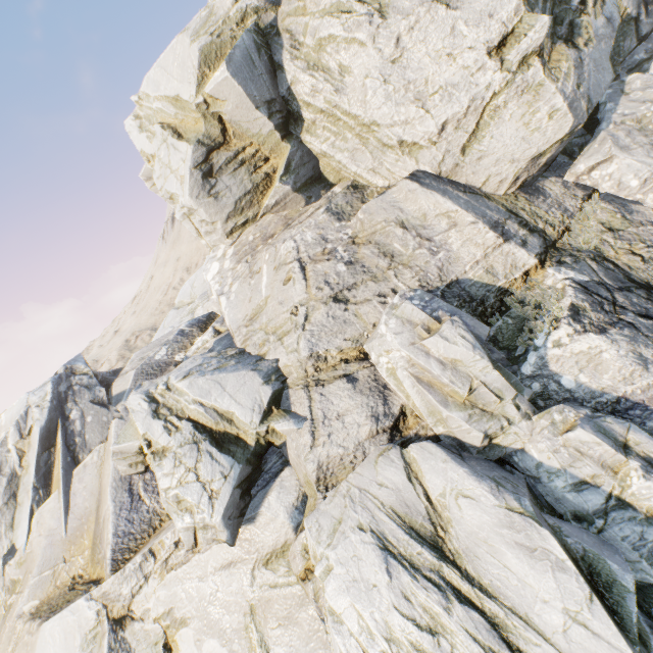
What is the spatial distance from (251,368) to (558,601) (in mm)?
8145

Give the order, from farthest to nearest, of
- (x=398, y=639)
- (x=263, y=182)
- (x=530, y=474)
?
(x=263, y=182) > (x=530, y=474) > (x=398, y=639)

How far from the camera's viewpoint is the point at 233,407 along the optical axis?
9.40 meters

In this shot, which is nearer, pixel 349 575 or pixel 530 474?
pixel 349 575

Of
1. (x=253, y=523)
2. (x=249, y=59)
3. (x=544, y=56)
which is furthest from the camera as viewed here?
(x=249, y=59)

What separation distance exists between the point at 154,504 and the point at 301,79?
1539cm

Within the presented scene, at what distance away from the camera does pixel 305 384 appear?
31.2ft

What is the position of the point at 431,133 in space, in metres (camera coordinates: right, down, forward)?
(3.58, -6.61, 11.16)

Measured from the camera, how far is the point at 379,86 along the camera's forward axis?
1104 centimetres

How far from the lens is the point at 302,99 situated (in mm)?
12641

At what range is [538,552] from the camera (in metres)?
5.29

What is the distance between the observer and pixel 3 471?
497 inches

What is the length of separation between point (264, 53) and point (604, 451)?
53.6 feet

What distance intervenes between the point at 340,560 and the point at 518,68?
45.9 ft

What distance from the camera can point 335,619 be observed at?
6.17m

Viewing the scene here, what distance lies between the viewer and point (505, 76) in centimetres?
985

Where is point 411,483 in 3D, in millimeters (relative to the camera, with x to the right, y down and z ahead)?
(1867, 3433, 7156)

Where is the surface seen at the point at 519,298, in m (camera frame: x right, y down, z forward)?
(5.29, -0.77, 8.93)

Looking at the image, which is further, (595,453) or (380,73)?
(380,73)

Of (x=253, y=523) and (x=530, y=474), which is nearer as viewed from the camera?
(x=530, y=474)

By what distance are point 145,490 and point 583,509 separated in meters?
11.3

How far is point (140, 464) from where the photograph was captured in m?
10.4

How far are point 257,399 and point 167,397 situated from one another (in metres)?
2.99
